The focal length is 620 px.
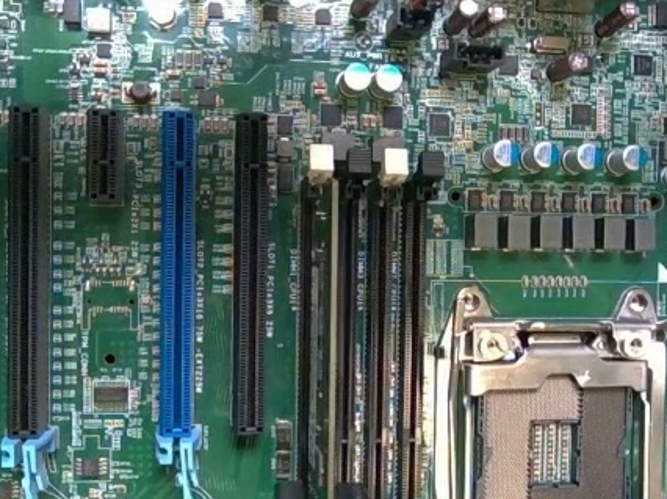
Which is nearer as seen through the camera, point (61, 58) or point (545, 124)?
point (61, 58)

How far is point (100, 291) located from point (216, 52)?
7.8cm

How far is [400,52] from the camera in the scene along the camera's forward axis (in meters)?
0.192

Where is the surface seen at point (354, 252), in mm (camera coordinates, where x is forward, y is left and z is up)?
(185, -6, -1)

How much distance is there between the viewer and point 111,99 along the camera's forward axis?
0.571 feet

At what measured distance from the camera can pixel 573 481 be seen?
199 mm

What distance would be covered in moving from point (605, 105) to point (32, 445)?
19.9 cm

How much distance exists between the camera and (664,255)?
20.9cm

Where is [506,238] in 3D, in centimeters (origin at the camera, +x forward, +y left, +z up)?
(19.2, -5.2, 0.3)

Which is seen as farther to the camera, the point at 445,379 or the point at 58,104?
the point at 445,379

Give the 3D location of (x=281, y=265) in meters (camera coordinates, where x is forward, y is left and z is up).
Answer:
(0.183, 0.016, -0.005)

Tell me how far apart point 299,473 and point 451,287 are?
73 millimetres

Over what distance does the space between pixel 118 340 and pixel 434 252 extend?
0.098 m

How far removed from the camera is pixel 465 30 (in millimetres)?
195

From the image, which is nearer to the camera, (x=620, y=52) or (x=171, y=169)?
(x=171, y=169)

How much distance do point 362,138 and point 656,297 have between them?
0.358 ft

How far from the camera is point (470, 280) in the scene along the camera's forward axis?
0.640 feet

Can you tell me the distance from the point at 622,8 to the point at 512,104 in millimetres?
41

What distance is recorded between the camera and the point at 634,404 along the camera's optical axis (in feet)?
0.671

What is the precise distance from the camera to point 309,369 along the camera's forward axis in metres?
0.182

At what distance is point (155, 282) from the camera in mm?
176
